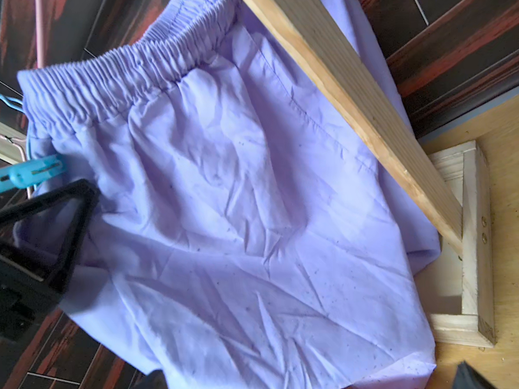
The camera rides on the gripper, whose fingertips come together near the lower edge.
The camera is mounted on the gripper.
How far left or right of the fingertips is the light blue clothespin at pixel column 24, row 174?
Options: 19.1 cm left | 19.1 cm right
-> 19.1 cm left
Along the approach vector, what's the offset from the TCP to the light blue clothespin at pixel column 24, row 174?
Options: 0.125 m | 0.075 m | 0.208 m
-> 0.125 m
